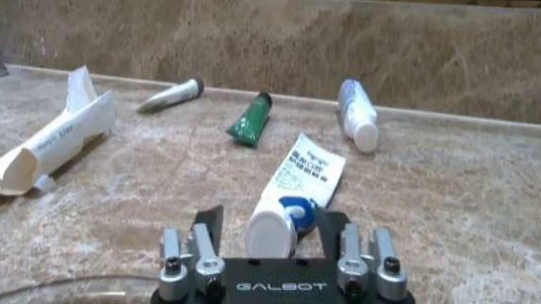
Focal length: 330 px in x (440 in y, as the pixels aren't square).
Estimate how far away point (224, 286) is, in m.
0.123
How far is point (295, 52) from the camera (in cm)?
52.6
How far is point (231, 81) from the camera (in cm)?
56.1
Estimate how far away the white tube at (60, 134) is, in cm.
34.5
